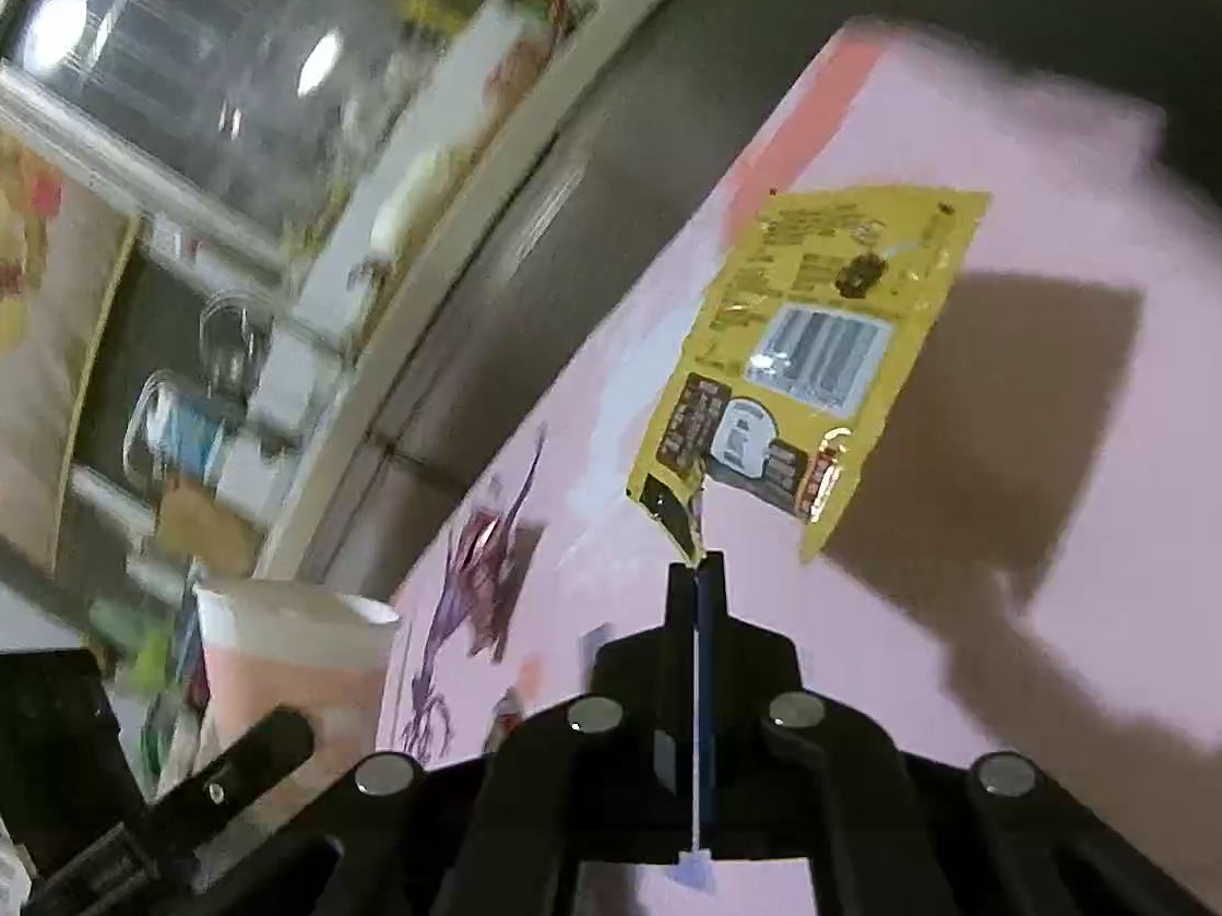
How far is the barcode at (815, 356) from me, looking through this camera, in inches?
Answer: About 5 in.
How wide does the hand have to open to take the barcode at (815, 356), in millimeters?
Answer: About 20 mm.
